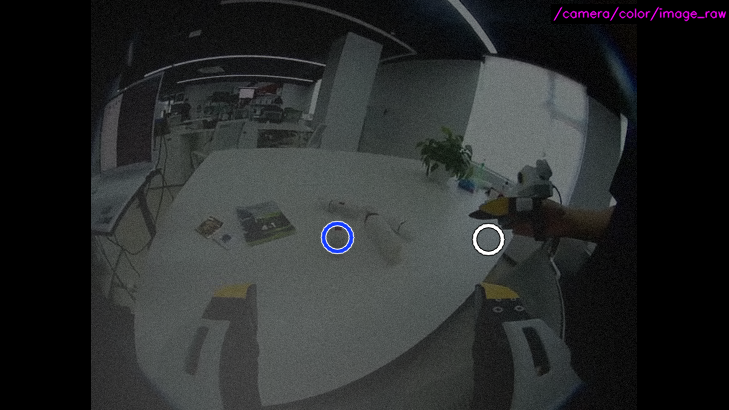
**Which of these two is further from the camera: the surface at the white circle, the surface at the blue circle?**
The surface at the white circle lies farther out.

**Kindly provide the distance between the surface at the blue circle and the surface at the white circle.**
Somewhere around 56 cm.

